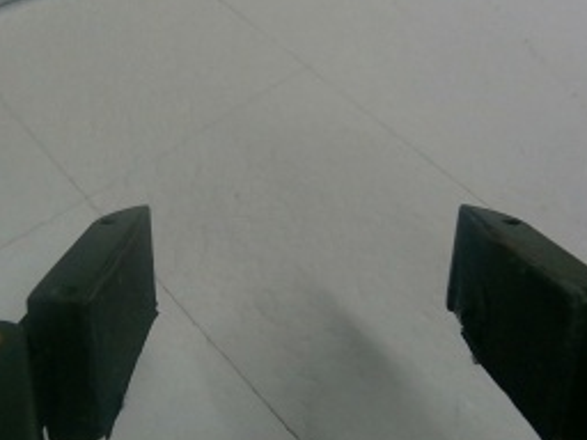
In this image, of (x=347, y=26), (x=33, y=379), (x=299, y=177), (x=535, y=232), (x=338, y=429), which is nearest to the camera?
(x=33, y=379)

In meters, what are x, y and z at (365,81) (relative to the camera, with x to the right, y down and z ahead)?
(0.026, -0.050, 0.181)

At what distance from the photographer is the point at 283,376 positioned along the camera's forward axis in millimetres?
121

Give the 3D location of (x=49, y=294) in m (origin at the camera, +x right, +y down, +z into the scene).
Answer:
(-0.032, 0.010, 0.064)

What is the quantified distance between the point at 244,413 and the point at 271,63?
0.119 meters

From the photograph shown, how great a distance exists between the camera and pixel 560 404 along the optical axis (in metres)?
0.073

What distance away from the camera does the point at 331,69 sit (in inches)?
7.13

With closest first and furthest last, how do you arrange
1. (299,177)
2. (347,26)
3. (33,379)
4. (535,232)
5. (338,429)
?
1. (33,379)
2. (535,232)
3. (338,429)
4. (299,177)
5. (347,26)

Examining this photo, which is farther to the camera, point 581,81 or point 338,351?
point 581,81

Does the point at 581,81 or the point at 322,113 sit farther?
the point at 581,81

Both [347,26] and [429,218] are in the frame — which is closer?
[429,218]

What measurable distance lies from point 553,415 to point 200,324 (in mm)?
78

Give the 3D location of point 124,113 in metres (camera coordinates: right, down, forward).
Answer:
(-0.054, -0.034, 0.155)

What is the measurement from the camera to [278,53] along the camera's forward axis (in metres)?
0.182

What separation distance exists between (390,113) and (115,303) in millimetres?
127

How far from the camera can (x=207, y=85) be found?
0.167 metres

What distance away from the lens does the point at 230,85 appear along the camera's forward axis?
0.169 metres

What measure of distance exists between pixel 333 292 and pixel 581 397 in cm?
6.9

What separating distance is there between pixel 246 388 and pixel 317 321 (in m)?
0.025

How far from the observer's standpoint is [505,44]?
0.678ft

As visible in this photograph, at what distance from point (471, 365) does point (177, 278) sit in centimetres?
7.9

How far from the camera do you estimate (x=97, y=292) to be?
6.7 centimetres

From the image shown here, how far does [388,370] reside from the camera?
0.414ft
